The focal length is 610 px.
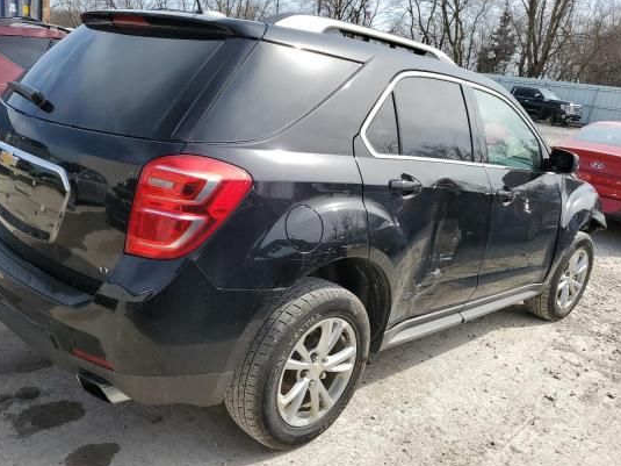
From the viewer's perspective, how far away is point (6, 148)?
2.62 metres

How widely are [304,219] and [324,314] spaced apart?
0.44 meters

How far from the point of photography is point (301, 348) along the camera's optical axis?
258cm

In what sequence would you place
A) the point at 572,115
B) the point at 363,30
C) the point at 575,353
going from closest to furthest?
the point at 363,30 → the point at 575,353 → the point at 572,115

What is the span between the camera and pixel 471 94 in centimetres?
352

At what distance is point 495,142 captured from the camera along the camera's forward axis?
3686mm

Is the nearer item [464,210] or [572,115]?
[464,210]

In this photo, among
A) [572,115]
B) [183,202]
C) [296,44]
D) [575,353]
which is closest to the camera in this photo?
[183,202]

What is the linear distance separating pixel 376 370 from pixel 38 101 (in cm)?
232

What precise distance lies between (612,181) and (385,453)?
5.71m

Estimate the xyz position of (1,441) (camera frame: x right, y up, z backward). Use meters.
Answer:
(-1.32, -0.89, -2.56)

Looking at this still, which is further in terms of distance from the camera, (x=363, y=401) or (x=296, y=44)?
(x=363, y=401)

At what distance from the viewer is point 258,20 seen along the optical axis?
2614 mm

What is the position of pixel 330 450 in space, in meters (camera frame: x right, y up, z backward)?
(0.09, -1.00, -2.80)

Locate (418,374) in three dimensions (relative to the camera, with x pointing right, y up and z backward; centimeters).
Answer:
(64, -84, -364)

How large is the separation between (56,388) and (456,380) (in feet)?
7.32

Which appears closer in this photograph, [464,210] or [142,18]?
[142,18]

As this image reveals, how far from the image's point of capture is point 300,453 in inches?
108

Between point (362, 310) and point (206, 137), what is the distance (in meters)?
1.09

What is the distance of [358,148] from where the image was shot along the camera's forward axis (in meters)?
2.70

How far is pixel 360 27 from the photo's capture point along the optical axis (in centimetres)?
303

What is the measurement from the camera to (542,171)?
4077 mm

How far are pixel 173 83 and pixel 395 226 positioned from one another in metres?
1.16
